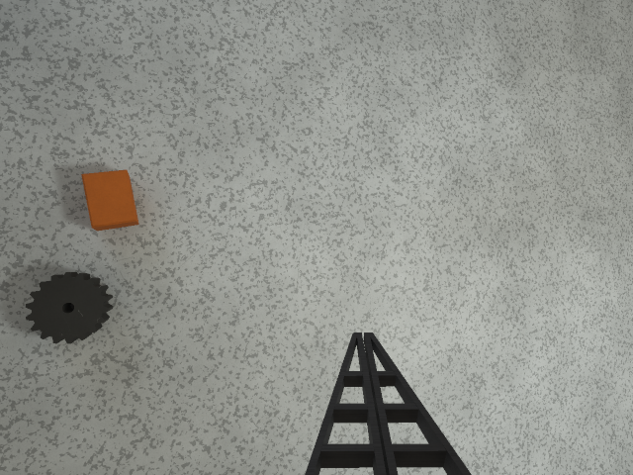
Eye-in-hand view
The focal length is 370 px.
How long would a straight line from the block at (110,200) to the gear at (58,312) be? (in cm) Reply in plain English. The block at (110,200) and the gear at (58,312) are 7.1cm apart.
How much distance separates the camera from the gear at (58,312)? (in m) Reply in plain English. Along the camera's viewing axis, the gear at (58,312) is 0.214m out.
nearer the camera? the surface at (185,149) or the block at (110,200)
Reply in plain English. Of the surface at (185,149) and the block at (110,200), the camera is closer to the block at (110,200).
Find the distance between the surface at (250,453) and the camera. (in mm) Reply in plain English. The depth of the surface at (250,453) is 265mm.
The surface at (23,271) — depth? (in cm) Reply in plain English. The range from the camera to the surface at (23,271) is 22.7cm.
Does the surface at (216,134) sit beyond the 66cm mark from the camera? No.
